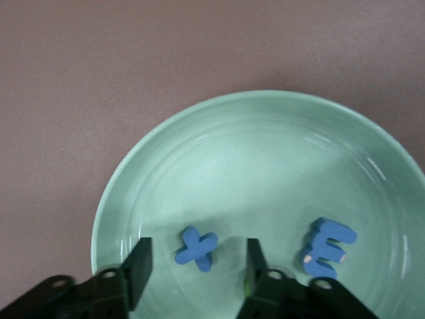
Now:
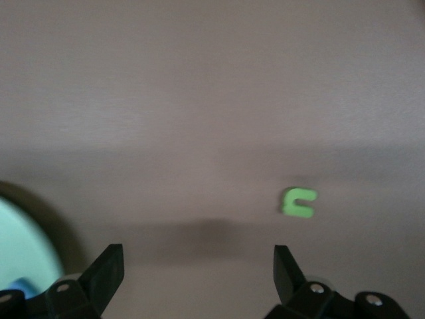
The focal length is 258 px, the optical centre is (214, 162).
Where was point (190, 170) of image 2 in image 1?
out of view
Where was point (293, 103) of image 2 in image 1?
out of view
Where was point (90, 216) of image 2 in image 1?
[388, 96]
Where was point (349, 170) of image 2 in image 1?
out of view
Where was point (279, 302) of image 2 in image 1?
on the gripper
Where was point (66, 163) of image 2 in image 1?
[332, 31]
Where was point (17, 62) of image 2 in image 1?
out of view
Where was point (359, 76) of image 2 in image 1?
out of view
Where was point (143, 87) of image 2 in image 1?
out of view
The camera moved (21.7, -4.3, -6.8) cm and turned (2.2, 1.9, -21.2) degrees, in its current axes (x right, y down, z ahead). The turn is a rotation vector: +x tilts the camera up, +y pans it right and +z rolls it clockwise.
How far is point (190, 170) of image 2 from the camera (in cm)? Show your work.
Match in image 1: out of view, so can't triangulate
Depth by eye: about 21.9 cm
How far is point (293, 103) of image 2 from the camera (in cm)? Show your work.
Match in image 1: out of view, so can't triangulate
Depth by eye: about 21.0 cm
